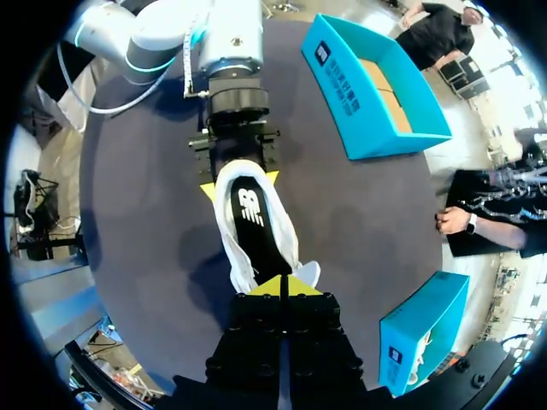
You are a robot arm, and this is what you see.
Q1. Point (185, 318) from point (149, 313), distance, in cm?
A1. ~8.3 centimetres.

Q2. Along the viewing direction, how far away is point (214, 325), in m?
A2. ~0.270 metres.

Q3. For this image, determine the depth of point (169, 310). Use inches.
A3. ~9.9 inches.

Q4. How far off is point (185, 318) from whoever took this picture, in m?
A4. ~0.258 metres.

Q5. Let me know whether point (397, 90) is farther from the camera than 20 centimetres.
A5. Yes.

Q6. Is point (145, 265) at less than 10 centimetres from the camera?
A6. No.

